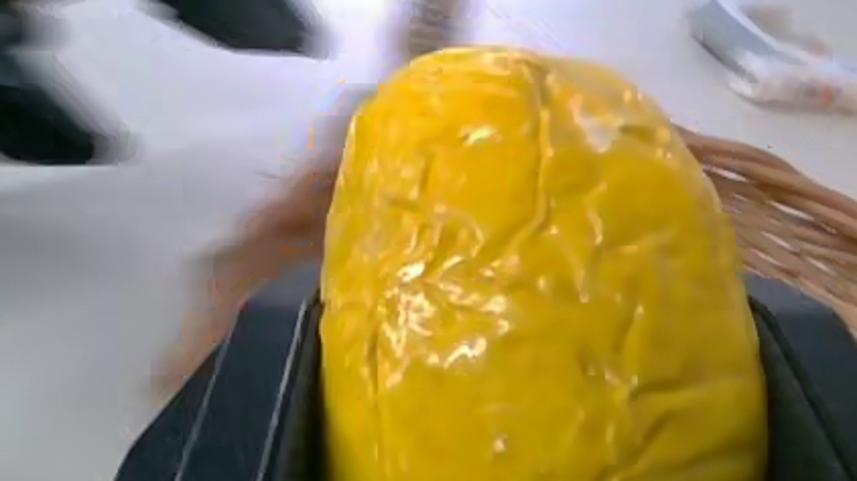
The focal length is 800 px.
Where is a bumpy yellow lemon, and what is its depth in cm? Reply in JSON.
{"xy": [549, 427], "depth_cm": 6.1}
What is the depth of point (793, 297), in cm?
7.9
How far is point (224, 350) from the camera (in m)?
0.07
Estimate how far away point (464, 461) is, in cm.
6.1
